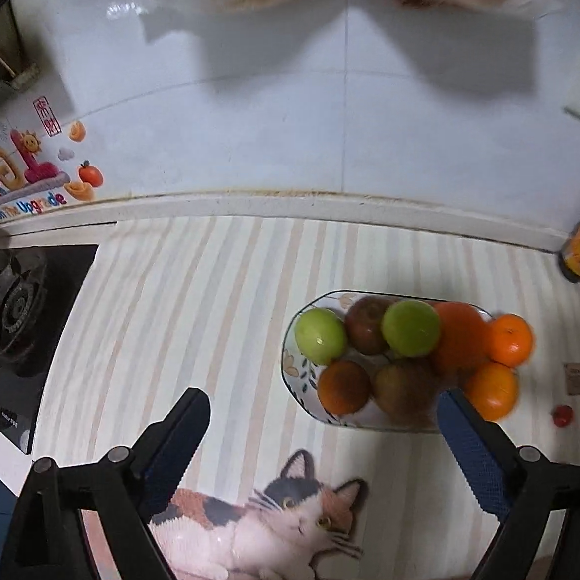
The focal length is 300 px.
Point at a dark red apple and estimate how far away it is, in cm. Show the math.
Position in the image: (369, 325)
Edge pixels: (362, 353), (374, 296)
Size in pixels = √((374 - 362)² + (353 - 296)²) = 58 px
Actual size ≈ 6.1 cm
Depth = focal length × actual size / size in pixels = 300 × 6.1 / 58 = 31.6 cm
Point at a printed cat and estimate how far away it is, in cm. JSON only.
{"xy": [279, 524], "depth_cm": 25.7}
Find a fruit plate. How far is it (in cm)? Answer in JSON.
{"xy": [291, 364], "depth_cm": 32.1}
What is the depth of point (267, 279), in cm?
40.2
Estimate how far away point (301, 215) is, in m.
0.448
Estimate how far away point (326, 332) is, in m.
0.300
